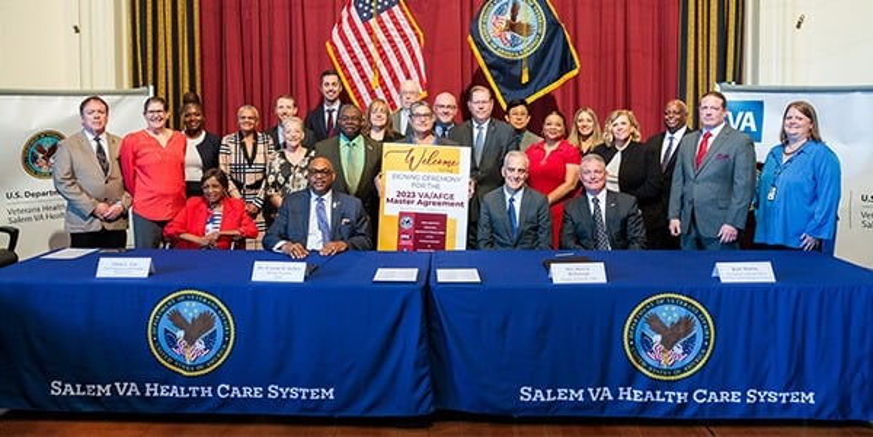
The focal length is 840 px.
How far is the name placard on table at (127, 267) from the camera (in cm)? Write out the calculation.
Edges: (96, 267), (152, 267)
True size ≈ 20.8 cm
Apparent size = 152 − 96 = 56 px
Depth = focal length × true size / apparent size = 840 × 20.8 / 56 = 312.0 cm
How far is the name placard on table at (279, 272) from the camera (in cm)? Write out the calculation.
Edges: (252, 271), (307, 272)
True size ≈ 20.0 cm
Apparent size = √((307 − 252)² + (272 − 271)²) = 55 px
Depth = focal length × true size / apparent size = 840 × 20.0 / 55 = 305.5 cm
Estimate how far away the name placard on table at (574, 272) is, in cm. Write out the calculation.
Edges: (549, 273), (605, 272)
True size ≈ 20.2 cm
Apparent size = √((605 − 549)² + (273 − 272)²) = 56 px
Depth = focal length × true size / apparent size = 840 × 20.2 / 56 = 303.0 cm
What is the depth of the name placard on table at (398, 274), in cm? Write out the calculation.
Edges: (373, 275), (418, 275)
True size ≈ 16.5 cm
Apparent size = 418 − 373 = 45 px
Depth = focal length × true size / apparent size = 840 × 16.5 / 45 = 308.0 cm
